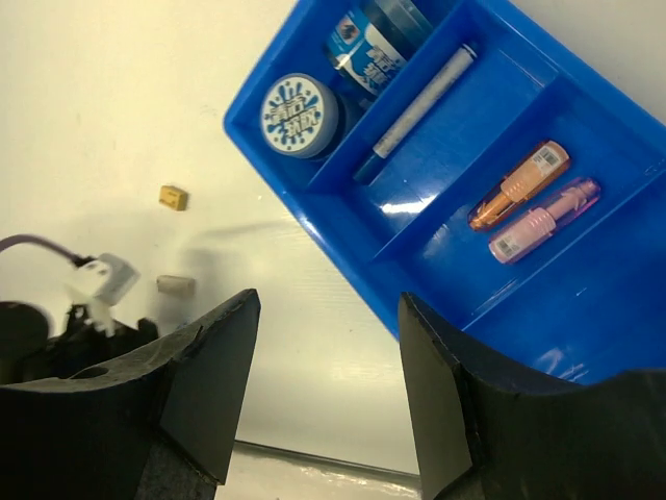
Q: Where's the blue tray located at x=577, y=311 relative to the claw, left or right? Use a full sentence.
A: In the photo, the blue tray located at x=577, y=311 is found to the right of the gripper.
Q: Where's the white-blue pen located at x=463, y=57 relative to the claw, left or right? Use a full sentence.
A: In the photo, the white-blue pen located at x=463, y=57 is found to the right of the gripper.
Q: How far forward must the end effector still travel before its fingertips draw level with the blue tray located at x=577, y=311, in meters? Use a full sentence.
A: To be level with the blue tray located at x=577, y=311, the gripper must still advance 0.079 meters.
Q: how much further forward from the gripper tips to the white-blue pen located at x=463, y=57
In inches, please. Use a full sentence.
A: In the pointing direction, the distance still to close between the jaws and the white-blue pen located at x=463, y=57 is 9.1 inches.
